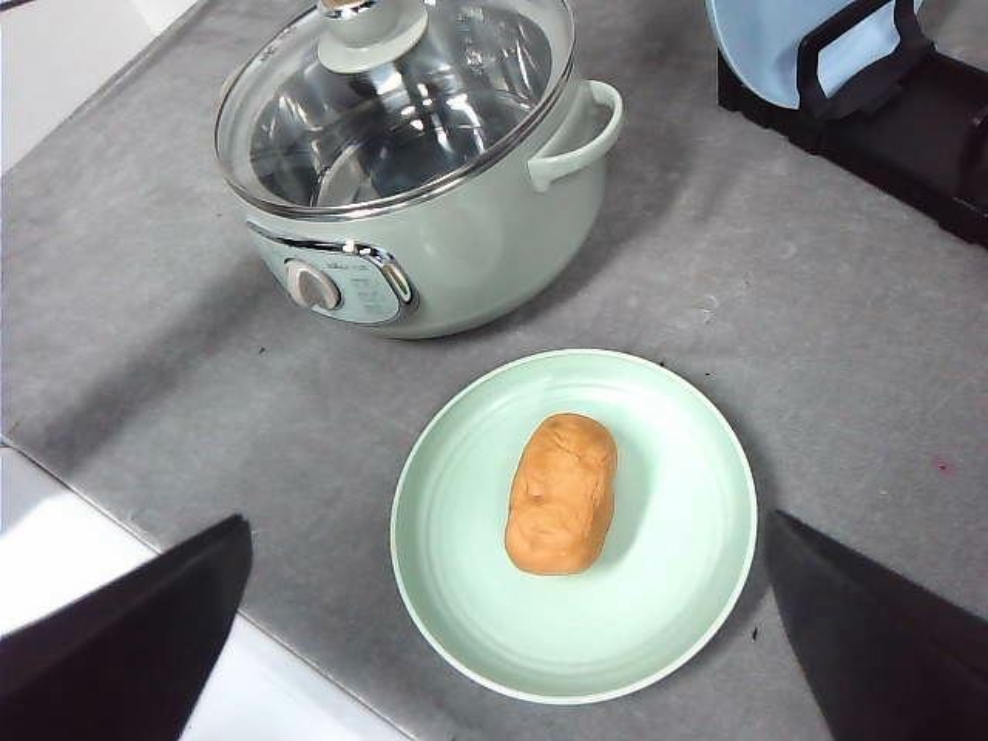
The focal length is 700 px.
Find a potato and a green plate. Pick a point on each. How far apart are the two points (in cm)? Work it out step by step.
Potato: at (561, 510), depth ≈ 34.7 cm
Green plate: at (598, 633), depth ≈ 35.7 cm
Gap in the image plane ≈ 6.8 cm
Depth gap = 35.7 − 34.7 = 1.0 cm
Straight-line distance = √(gap in the image plane² + depth gap²) = √(6.8² + 1.0²) = 6.9 cm
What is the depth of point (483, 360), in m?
0.474
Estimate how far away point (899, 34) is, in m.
0.500
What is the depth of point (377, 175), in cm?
51.9
